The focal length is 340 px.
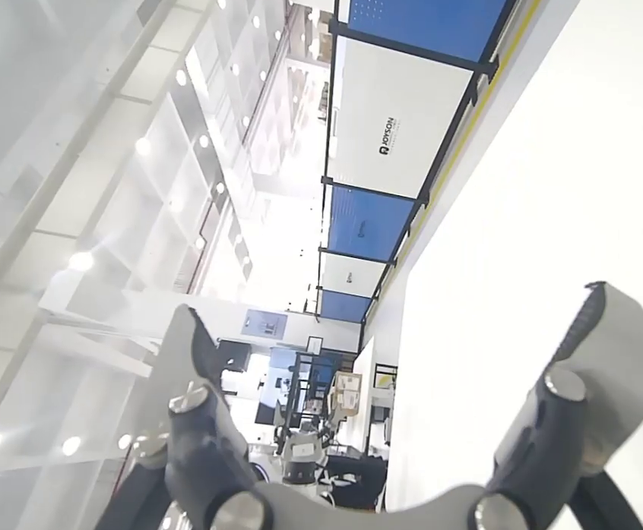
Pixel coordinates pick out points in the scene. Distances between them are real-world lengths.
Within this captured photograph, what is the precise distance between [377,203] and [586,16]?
8.754 ft

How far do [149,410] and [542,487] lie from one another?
93mm

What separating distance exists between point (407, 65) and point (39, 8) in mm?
2767

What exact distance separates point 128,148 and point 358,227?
2.218 metres

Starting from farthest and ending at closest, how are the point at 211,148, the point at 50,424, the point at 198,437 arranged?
the point at 211,148 → the point at 50,424 → the point at 198,437

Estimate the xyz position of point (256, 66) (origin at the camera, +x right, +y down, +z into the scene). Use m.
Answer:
(-0.830, -2.845, 5.389)

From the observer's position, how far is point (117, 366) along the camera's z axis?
180.98 inches

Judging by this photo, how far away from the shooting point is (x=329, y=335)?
15.331 ft

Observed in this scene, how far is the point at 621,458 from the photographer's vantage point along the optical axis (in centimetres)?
17.6

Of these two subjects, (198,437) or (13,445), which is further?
(13,445)

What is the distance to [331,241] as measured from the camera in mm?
3527

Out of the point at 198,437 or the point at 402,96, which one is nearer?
the point at 198,437

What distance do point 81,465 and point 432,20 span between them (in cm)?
540.0

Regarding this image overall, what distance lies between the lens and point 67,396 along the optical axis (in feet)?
13.520

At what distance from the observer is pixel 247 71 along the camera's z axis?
5.323 meters

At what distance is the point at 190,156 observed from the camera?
4980mm

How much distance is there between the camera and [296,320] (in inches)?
185.96

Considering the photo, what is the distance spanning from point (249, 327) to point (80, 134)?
8.074ft

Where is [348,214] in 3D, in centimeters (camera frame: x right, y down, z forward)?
(28.3, -44.9, 313.4)

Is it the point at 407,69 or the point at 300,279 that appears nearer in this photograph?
the point at 407,69

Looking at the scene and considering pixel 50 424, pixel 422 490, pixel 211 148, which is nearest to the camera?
pixel 422 490

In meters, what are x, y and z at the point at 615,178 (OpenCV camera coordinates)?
(0.234, -0.070, 0.228)

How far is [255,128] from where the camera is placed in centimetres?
545.5
